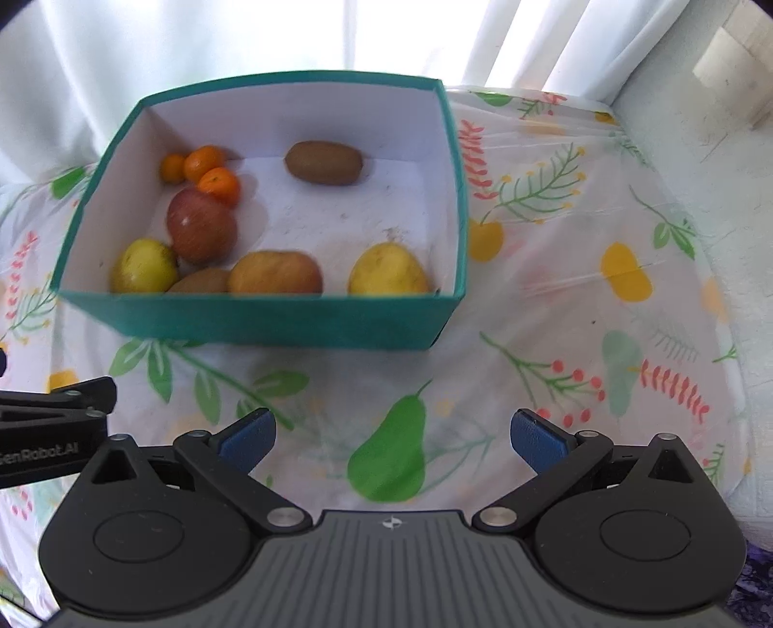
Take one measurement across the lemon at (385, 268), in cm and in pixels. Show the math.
Real size ~ 5.0 cm
Opposite edges: (351, 269), (421, 267)
Size in pixels = sqrt((421 - 351)**2 + (269 - 267)**2) = 70 px
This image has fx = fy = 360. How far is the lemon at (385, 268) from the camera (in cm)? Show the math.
Depth = focal length * real size / size in pixels = 360 * 5.0 / 70 = 25.7 cm
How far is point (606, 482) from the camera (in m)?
0.075
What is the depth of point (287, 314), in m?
0.200
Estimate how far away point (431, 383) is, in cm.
27.8
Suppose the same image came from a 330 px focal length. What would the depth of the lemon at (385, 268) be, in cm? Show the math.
Depth = focal length * real size / size in pixels = 330 * 5.0 / 70 = 23.6 cm
